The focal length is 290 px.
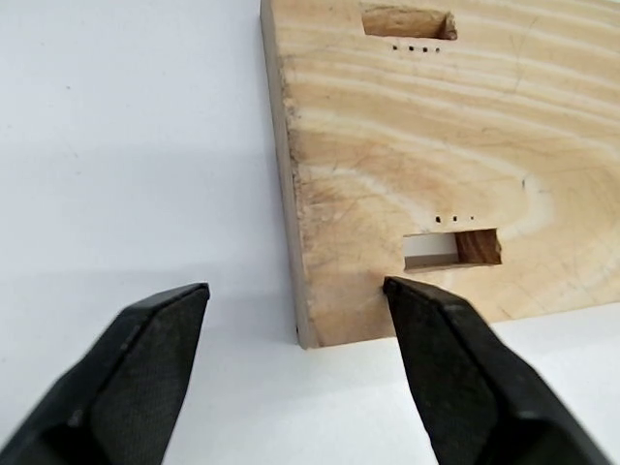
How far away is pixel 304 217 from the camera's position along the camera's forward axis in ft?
0.322

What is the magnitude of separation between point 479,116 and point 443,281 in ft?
0.215

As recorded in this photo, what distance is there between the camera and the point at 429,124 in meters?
0.110

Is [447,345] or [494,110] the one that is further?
[494,110]

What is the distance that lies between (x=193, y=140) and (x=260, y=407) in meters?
0.113

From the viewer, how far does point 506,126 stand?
11.4cm

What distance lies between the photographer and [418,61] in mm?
112

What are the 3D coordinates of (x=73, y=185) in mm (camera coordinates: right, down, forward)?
(-95, -29, 120)

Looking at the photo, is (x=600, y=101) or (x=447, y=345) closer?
(x=447, y=345)

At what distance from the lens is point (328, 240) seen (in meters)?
0.099

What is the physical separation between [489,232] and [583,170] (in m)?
0.050

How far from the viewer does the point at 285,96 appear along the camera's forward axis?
102 mm

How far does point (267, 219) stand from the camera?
126 millimetres

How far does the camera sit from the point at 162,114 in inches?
5.08

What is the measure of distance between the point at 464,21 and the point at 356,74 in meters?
0.057

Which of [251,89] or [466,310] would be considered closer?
[466,310]

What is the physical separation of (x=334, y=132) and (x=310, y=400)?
101 mm

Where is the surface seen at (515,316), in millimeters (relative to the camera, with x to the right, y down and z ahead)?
(75, 21, 105)

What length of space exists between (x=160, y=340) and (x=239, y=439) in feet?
0.206

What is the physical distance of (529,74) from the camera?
0.121 m

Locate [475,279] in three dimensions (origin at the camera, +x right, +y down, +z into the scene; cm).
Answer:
(6.1, 0.8, 10.6)
